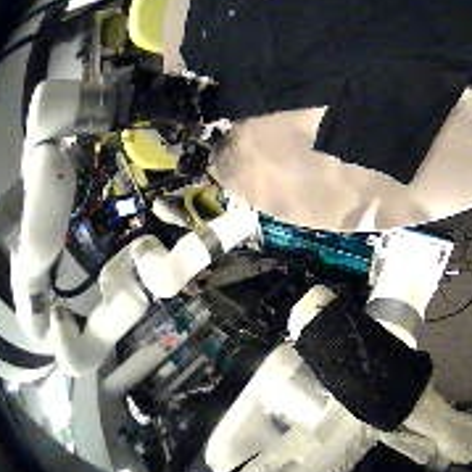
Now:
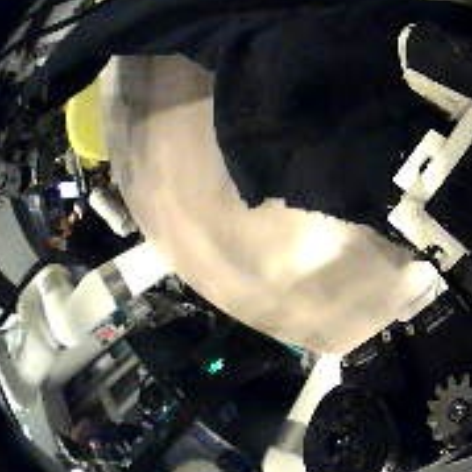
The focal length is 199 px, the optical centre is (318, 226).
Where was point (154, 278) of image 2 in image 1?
[240, 236]
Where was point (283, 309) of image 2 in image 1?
[358, 199]
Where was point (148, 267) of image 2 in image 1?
[236, 227]
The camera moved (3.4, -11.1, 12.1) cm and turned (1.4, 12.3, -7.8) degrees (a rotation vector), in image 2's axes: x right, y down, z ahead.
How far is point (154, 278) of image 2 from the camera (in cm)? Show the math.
Match in image 1: (240, 236)
Lens distortion: too large to triangulate
Depth by eye ≈ 34.9 cm
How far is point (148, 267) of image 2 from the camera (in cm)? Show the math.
Match in image 1: (236, 227)
Lens distortion: too large to triangulate
Depth by eye ≈ 33.7 cm
